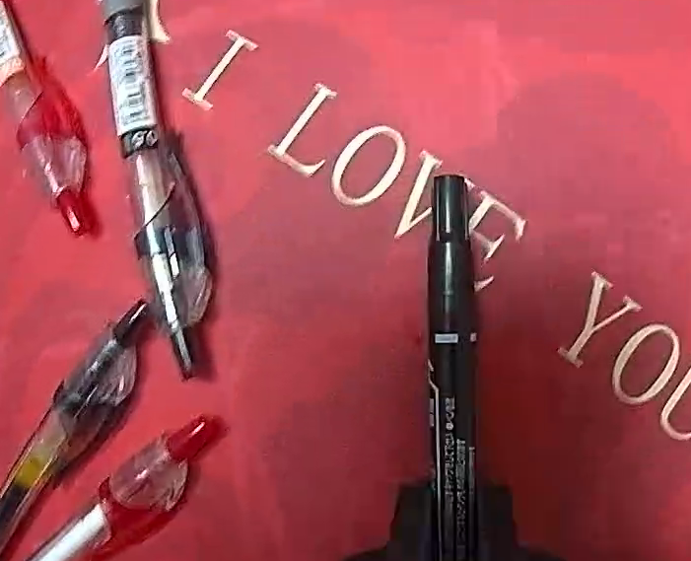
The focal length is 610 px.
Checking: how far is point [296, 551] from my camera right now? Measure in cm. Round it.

13

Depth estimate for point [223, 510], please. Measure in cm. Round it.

13

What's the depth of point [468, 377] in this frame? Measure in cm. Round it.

11

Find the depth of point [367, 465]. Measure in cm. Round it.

13

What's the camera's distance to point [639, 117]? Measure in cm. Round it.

12

